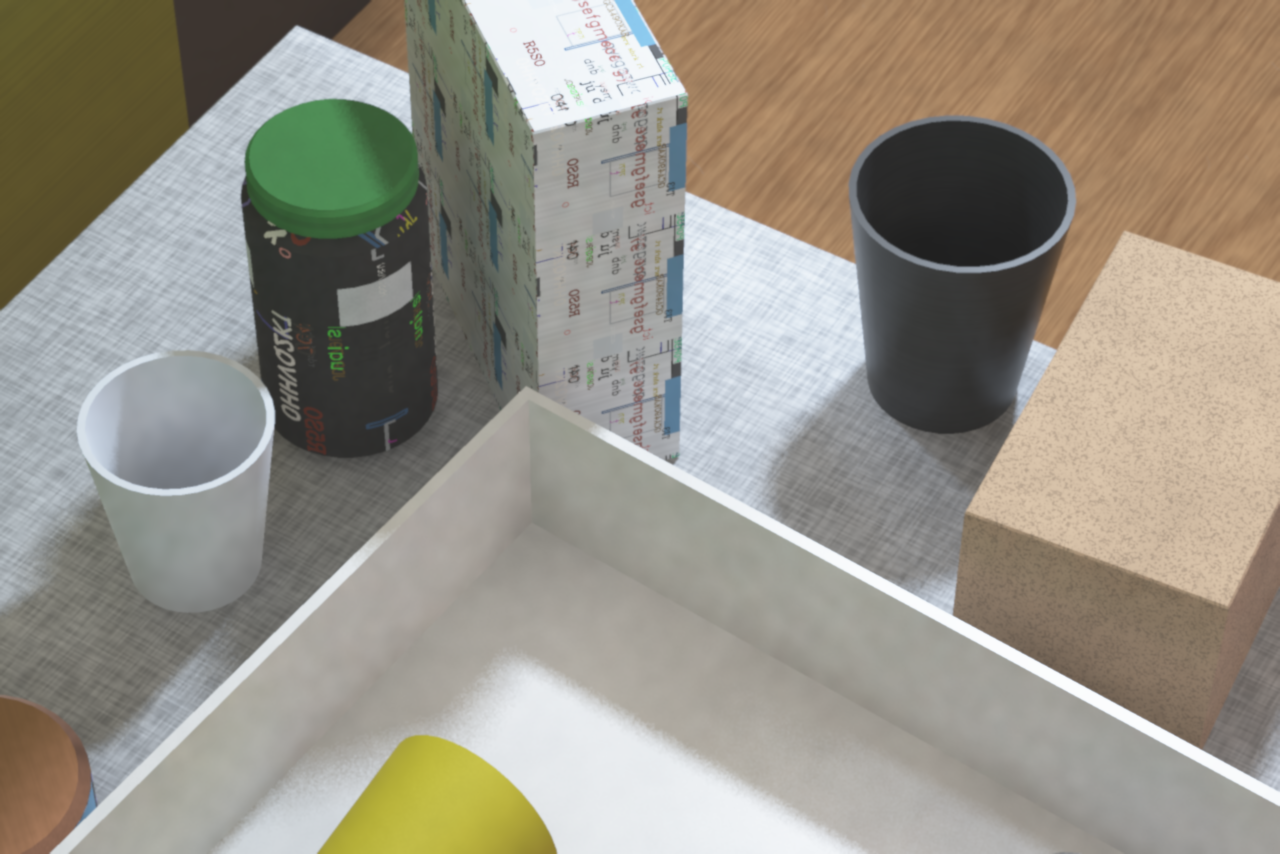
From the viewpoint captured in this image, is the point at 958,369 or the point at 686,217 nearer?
the point at 958,369

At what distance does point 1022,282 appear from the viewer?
1.303 metres

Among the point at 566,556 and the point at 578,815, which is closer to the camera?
the point at 578,815

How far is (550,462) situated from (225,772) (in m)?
0.183

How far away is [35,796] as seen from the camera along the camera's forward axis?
1208 millimetres

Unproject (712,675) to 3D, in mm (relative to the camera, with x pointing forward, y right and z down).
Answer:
(1287, 28, 95)

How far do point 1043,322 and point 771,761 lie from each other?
4.870 feet

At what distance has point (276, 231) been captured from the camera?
4.190 ft

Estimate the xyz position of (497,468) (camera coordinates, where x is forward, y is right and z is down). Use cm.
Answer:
(129.0, -5.5, 1.6)

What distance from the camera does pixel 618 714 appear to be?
1.275 meters

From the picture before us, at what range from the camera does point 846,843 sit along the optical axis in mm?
1235

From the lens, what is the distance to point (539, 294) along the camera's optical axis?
126.7 centimetres

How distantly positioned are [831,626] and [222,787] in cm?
23.2

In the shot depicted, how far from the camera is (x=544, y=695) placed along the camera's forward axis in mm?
1280

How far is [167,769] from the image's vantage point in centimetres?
117.6

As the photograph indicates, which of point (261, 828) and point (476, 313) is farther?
point (476, 313)

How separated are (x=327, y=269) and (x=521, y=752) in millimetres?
197
